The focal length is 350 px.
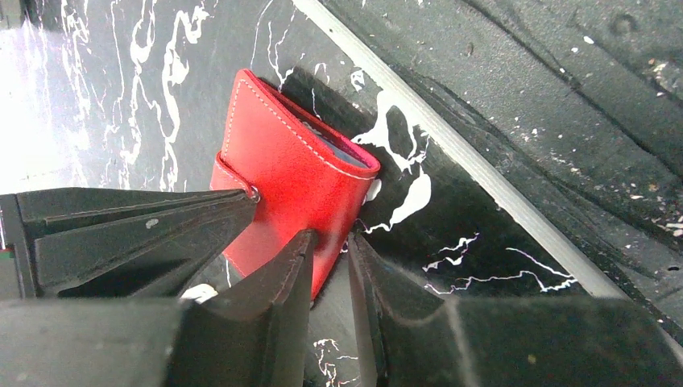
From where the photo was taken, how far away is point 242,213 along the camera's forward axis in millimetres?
155

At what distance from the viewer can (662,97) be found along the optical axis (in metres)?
0.080

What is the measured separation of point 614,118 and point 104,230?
0.159 meters

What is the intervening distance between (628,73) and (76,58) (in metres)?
0.374

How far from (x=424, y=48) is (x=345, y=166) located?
0.048 meters

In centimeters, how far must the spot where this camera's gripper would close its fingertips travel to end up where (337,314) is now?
5.0

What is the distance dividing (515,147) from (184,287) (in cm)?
13.9

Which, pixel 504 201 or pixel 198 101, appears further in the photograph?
pixel 198 101

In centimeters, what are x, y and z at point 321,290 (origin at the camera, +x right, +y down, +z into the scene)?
(-0.7, 4.8, 17.9)

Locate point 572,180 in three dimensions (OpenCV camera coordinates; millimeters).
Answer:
(69, -5, 101)

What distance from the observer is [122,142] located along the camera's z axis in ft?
0.951

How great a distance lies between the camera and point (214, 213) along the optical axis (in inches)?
5.75

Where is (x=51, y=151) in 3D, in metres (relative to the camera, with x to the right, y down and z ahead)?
(-0.375, -0.060, 0.455)

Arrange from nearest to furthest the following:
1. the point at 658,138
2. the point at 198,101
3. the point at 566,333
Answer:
the point at 566,333, the point at 658,138, the point at 198,101

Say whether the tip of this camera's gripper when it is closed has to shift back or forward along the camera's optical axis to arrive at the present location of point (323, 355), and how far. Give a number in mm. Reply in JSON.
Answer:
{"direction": "forward", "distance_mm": 47}

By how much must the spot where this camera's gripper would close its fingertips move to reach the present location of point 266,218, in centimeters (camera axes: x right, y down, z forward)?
(-3.0, -0.8, 1.3)

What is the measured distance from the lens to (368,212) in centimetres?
14.2

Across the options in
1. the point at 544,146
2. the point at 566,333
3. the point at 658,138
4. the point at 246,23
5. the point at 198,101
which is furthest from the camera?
the point at 198,101

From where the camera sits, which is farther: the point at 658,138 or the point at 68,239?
the point at 68,239

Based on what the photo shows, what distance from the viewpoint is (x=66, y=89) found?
338 millimetres

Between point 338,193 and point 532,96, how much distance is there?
0.231 ft

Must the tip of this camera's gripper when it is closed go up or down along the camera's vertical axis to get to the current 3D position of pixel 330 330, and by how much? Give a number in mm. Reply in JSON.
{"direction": "down", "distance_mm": 53}

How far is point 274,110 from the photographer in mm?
136

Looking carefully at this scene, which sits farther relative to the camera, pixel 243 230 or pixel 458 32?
pixel 243 230

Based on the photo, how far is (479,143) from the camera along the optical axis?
0.373 feet

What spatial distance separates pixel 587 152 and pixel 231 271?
20.8cm

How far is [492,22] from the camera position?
10.4cm
